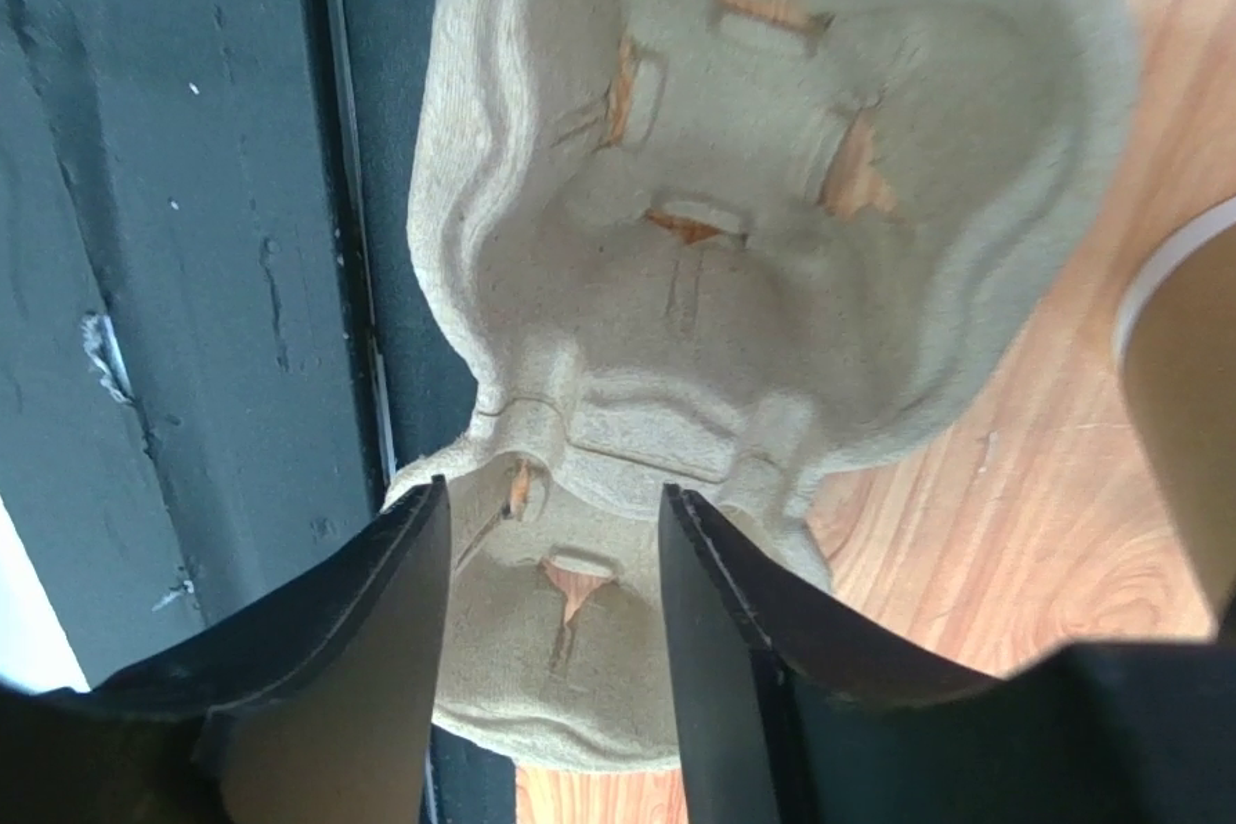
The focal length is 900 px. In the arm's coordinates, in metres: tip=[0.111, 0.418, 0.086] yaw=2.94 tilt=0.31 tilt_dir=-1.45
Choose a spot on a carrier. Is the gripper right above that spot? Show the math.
Carrier: at (762, 219)
Where the gripper would land: (566, 413)
Error right in the image ≈ 0.037 m
Error up in the image ≈ 0.025 m
Image right, in the arm's axes = (cos(yaw), sin(yaw)) = (cos(2.94), sin(2.94)) = (-0.980, 0.200)
Image up, in the arm's axes = (-sin(yaw), cos(yaw)) = (-0.200, -0.980)
Move = error right · image right + error up · image up = 0.037 · (-0.980, 0.200) + 0.025 · (-0.200, -0.980) = (-0.041, -0.017) m
New position = tip + move = (0.111, 0.418) + (-0.041, -0.017) = (0.070, 0.401) m
Distance to move = √((-0.041)² + (-0.017)²) = 0.044 m
Lined up (within 0.02 m)? 0.044 ≥ 0.02, so no
